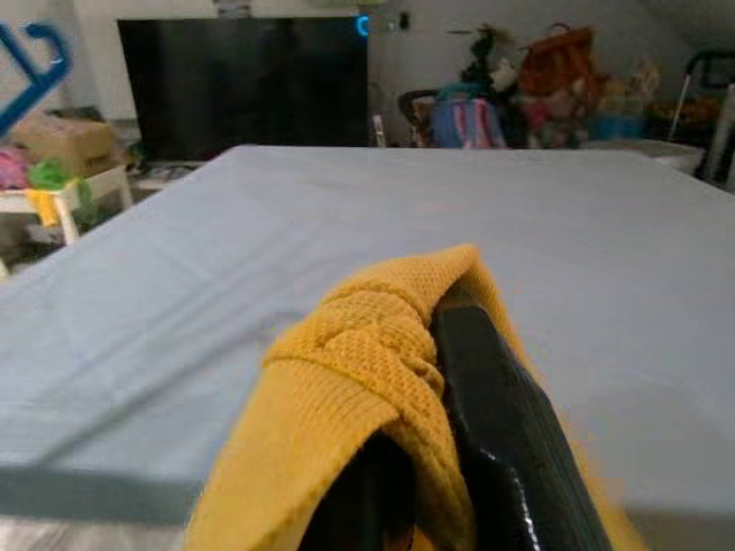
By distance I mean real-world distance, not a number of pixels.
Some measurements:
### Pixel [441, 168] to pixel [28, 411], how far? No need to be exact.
~72 cm

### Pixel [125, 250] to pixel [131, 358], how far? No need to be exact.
~18 cm

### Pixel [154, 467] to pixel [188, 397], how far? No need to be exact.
~4 cm

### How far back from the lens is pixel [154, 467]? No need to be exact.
Its depth is about 21 cm.

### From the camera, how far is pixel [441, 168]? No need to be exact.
Maybe 84 cm.

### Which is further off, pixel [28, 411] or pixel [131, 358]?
Farther: pixel [131, 358]

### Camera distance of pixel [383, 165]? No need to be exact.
Pixel [383, 165] sits about 85 cm away.

